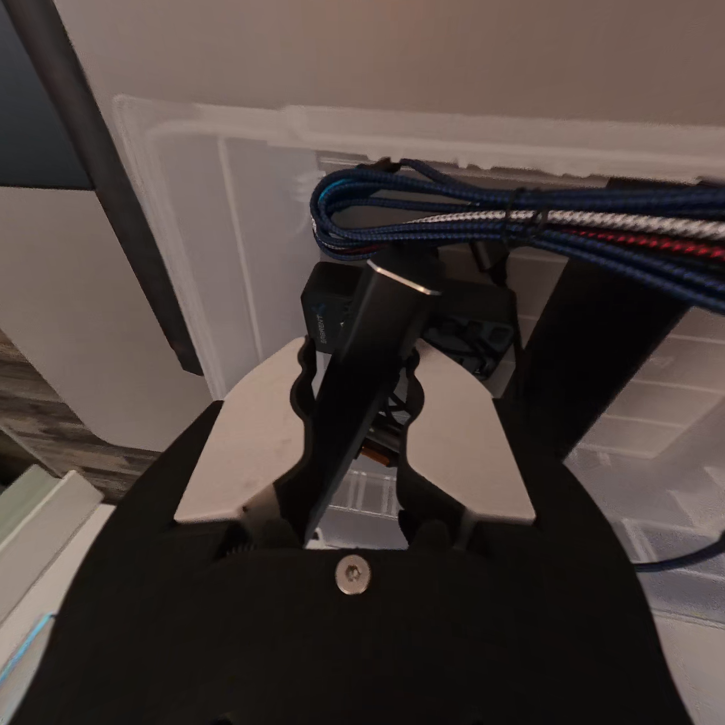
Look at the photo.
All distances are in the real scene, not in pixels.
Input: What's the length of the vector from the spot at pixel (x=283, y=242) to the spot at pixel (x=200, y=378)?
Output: 0.152 m
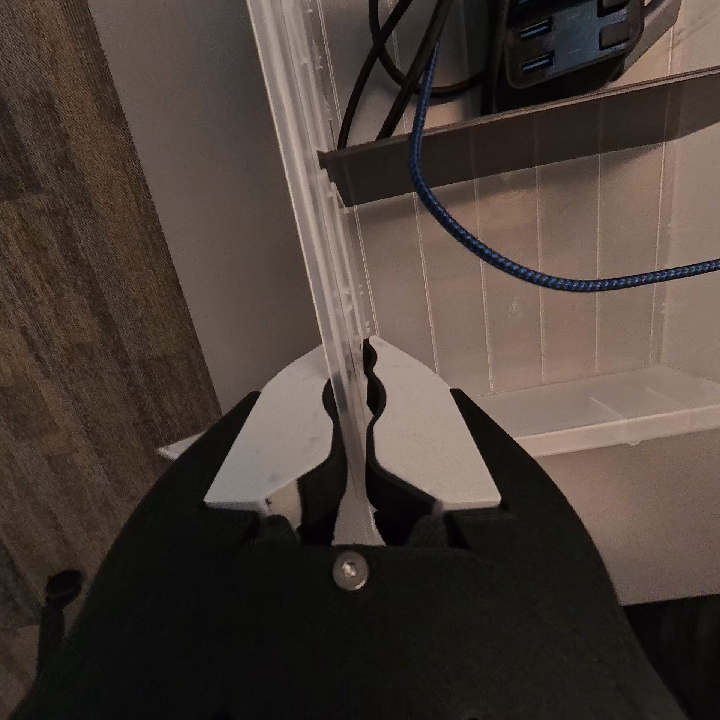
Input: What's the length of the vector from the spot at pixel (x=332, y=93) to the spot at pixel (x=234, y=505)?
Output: 0.198 m
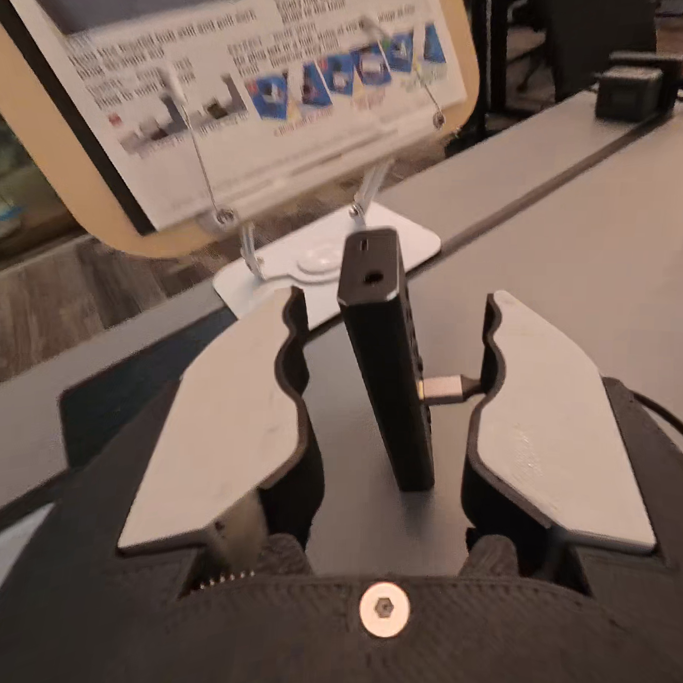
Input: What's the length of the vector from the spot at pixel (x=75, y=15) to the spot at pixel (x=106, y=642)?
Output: 0.313 m
